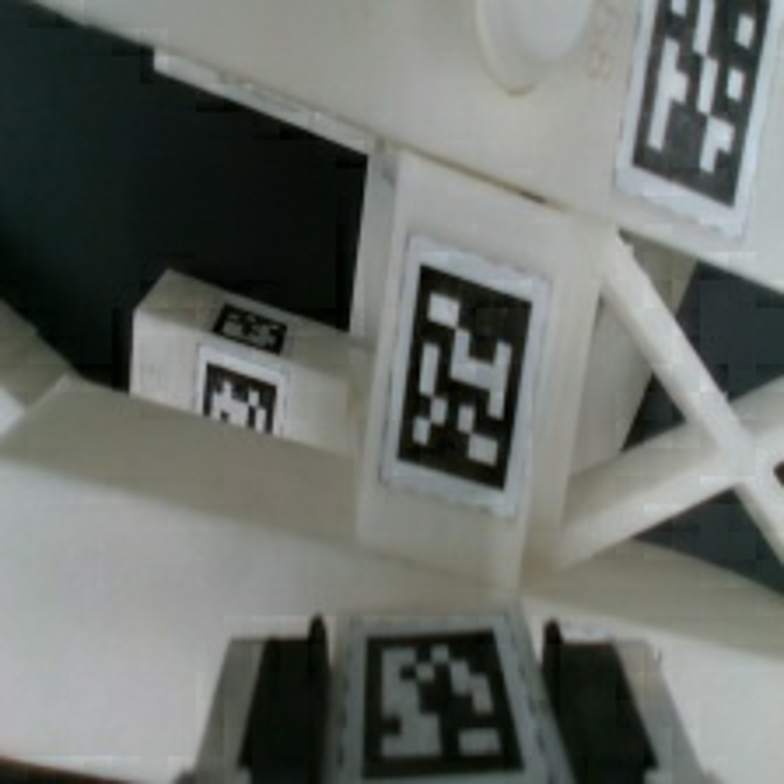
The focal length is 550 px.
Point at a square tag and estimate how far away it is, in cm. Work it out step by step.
Position in the image: (470, 327)
Endpoints: (392, 368), (531, 384)
Size in pixels = √((531 − 392)² + (384 − 368)²) = 140 px
Actual size ≈ 2.5 cm
Distance from the camera = focal length × actual size ÷ size in pixels = 550 × 2.5 ÷ 140 = 9.8 cm
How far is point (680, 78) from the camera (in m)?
0.092
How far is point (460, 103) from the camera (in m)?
0.088
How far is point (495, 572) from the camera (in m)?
0.102
